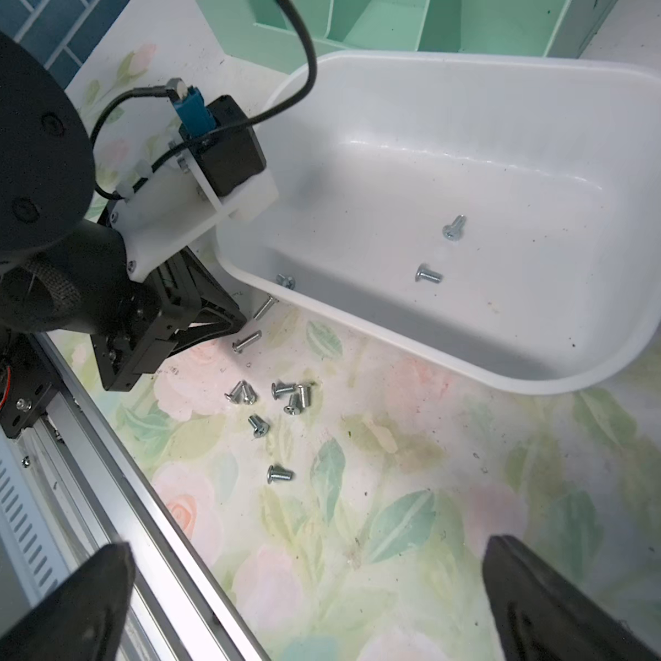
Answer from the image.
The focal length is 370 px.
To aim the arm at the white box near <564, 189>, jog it 170 millimetres to the right and 63 millimetres up.
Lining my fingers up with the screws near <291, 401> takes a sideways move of 5 millimetres to the left.
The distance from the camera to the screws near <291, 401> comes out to 267 millimetres.
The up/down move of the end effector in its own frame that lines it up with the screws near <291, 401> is 68 millimetres down.
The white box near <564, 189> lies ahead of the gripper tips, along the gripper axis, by 192 millimetres.
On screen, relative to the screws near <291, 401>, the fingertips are lower.
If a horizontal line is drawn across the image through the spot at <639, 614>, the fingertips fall above it.
